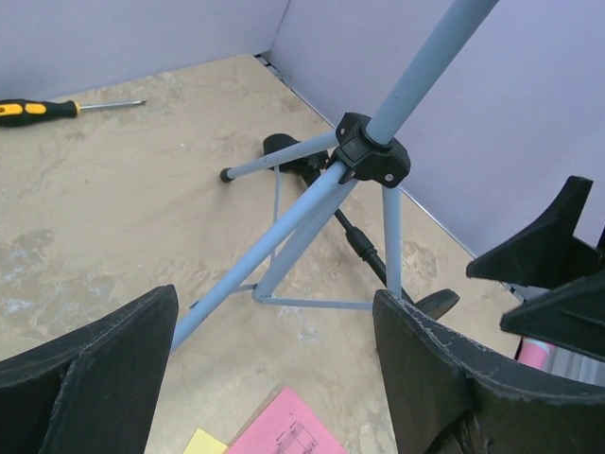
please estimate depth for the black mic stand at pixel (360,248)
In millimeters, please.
544 mm

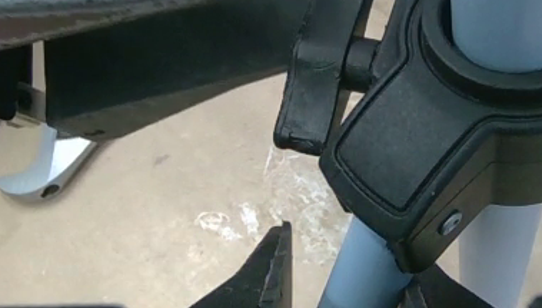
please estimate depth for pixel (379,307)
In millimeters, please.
101 mm

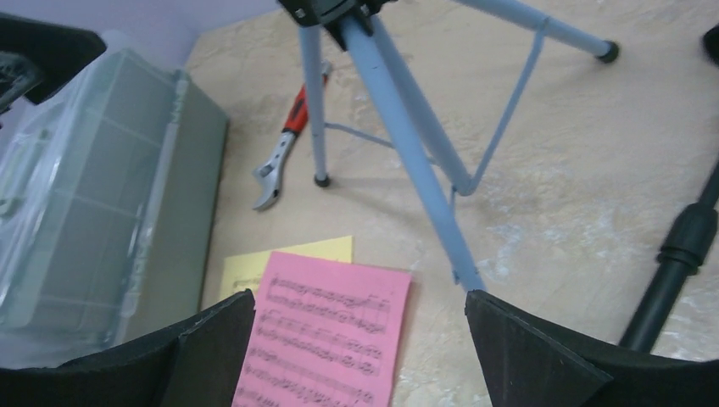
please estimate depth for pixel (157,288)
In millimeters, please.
449 mm

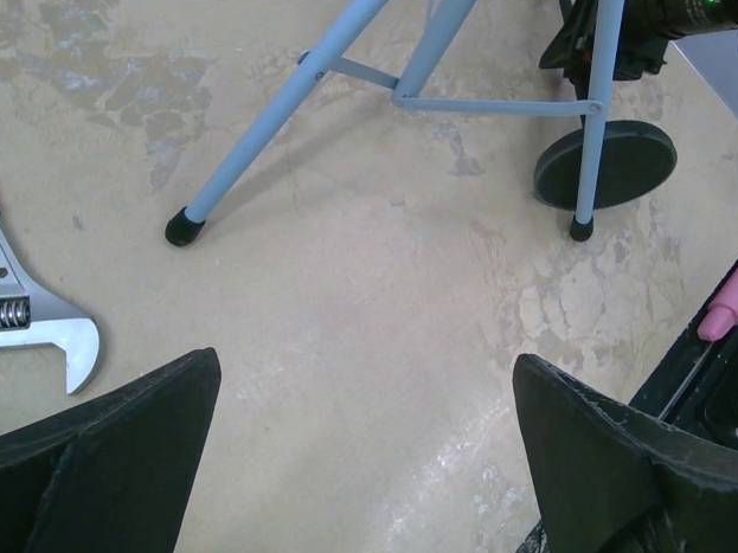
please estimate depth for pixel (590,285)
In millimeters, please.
449 mm

